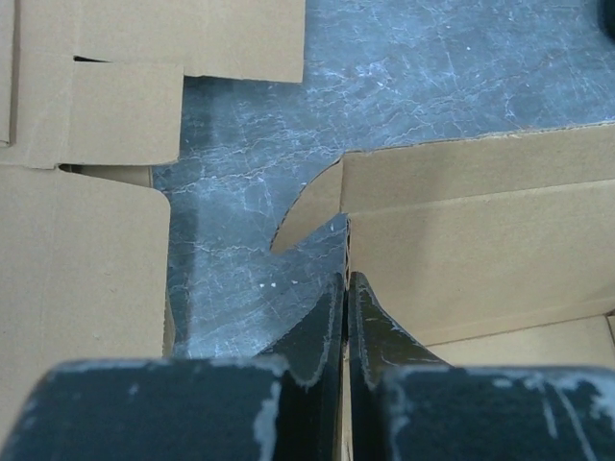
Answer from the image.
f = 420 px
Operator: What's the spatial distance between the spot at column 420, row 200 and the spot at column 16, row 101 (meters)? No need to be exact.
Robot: About 0.21 meters
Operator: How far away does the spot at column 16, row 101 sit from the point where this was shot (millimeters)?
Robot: About 225 millimeters
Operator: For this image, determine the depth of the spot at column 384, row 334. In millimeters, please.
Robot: About 89 millimeters
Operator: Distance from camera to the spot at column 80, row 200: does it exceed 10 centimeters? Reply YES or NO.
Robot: YES
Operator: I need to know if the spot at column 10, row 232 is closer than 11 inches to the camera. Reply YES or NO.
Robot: YES
